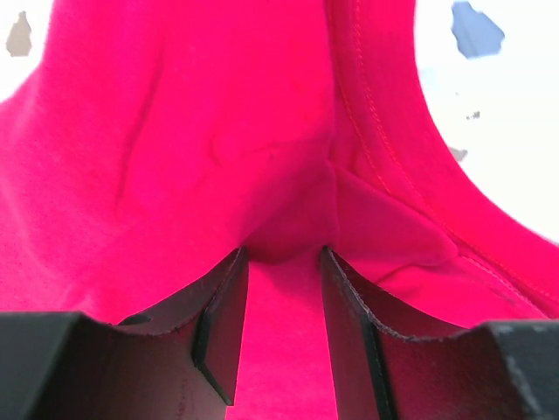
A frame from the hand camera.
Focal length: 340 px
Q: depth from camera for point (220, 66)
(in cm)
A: 11.8 cm.
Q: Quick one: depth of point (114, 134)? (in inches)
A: 5.1 in.
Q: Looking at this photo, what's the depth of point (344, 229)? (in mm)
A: 139 mm.
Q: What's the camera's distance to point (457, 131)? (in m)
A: 0.123 m.
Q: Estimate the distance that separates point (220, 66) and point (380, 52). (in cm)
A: 5.4 cm.
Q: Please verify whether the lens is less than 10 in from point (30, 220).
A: Yep.
